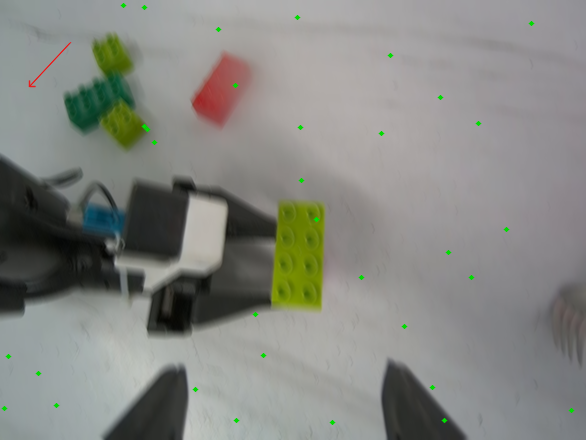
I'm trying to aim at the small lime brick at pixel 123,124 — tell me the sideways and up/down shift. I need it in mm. The end effector points straight at the small lime brick at pixel 123,124 after shifting 164 millimeters left and 13 millimeters up.
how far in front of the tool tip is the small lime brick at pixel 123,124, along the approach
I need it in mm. For the fingertips to be even with the small lime brick at pixel 123,124, the arm must advance 257 millimeters.
